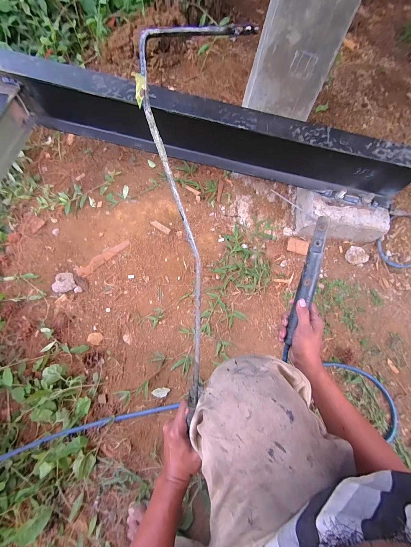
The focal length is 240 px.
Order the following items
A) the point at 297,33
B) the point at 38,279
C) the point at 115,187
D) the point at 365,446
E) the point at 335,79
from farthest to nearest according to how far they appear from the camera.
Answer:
the point at 335,79
the point at 115,187
the point at 38,279
the point at 297,33
the point at 365,446

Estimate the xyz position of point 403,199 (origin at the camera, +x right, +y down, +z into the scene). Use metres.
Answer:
(0.688, -0.259, 0.833)

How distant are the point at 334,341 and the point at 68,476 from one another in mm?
810

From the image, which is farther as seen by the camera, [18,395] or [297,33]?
[18,395]

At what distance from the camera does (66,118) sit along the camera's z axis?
2.433 feet

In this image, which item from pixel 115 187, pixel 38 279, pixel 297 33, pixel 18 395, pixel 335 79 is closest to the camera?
pixel 297 33

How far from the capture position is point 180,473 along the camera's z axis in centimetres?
40.7

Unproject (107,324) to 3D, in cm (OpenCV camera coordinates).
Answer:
(-30.5, 16.0, 75.0)

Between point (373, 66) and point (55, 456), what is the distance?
1.84 meters

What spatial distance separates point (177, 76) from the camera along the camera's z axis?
985mm

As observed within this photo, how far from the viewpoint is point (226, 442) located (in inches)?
10.24

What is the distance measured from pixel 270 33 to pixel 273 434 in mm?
871

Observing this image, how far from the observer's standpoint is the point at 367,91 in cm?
101.1

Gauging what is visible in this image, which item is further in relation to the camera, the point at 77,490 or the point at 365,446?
the point at 77,490

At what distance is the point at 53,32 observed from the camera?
106.3 centimetres

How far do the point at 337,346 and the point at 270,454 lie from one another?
1.799 ft

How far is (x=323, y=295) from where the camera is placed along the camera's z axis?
751mm

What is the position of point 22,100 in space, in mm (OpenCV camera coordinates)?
(-530, -502, 694)

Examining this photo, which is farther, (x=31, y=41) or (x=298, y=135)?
(x=31, y=41)

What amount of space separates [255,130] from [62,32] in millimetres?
1174

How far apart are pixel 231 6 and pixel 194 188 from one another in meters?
1.09

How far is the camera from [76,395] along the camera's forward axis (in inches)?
26.43

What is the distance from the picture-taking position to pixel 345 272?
78.6cm
